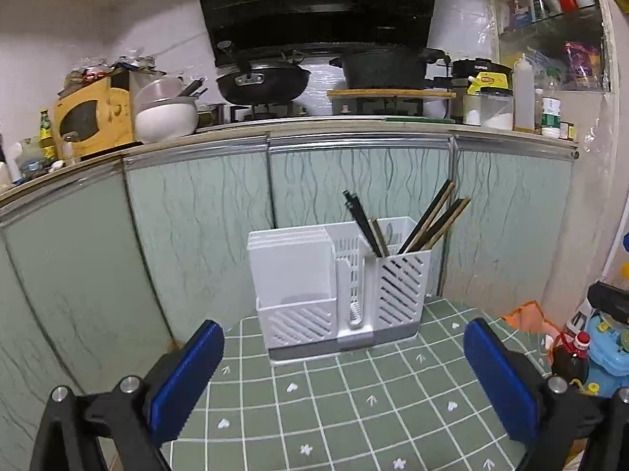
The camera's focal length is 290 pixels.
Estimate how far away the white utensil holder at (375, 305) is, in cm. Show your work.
True size ≈ 18.5 cm
Edges: (336, 223), (351, 348)
Apparent size = √((351 - 336)² + (348 - 223)²) = 126 px
Depth = focal length × true size / apparent size = 290 × 18.5 / 126 = 42.6 cm
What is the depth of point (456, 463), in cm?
24.5
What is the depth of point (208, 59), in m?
1.01
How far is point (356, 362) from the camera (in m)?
0.41
